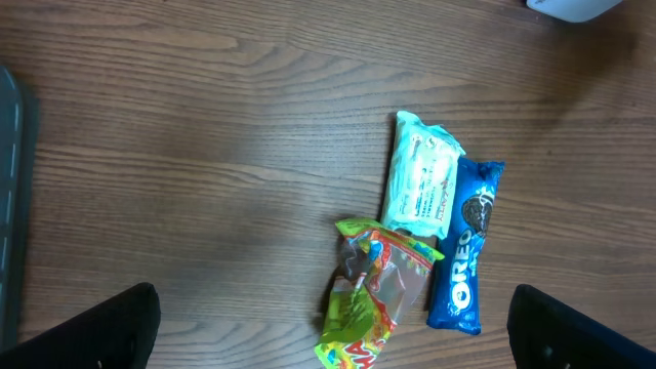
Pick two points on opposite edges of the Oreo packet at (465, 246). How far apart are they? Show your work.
Physical span ≈ 17.8 cm
Opposite edges: (454, 328), (477, 163)
Span in the image = √((477 − 454)² + (328 − 163)²) = 167 px
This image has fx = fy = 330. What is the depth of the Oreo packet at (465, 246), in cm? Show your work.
Depth = focal length × physical span ÷ span in the image = 330 × 17.8 ÷ 167 = 35.2 cm
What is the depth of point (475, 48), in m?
0.38
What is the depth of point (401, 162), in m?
0.34
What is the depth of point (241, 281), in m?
0.34
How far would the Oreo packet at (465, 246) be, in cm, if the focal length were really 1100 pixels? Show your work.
Depth = focal length × physical span ÷ span in the image = 1100 × 17.8 ÷ 167 = 117.2 cm
